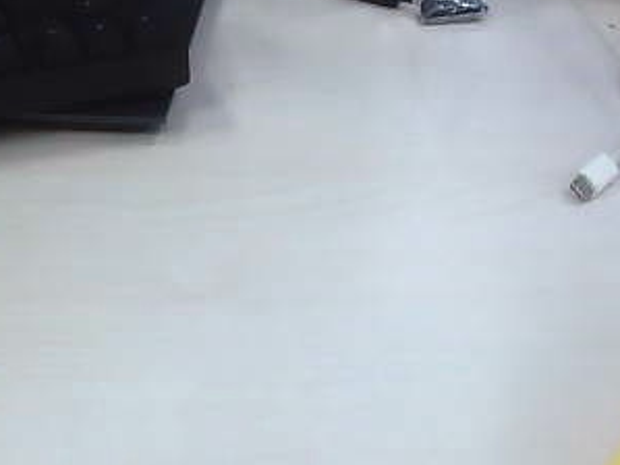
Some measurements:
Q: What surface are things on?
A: A pale, whitish tabletop
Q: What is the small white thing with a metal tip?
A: It is a cable connector.
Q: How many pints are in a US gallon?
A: 8 US pints
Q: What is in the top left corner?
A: It looks like part of a black keyboard.
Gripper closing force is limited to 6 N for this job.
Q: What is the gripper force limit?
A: The gripper force limit is 6 N.
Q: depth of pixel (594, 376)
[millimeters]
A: 309
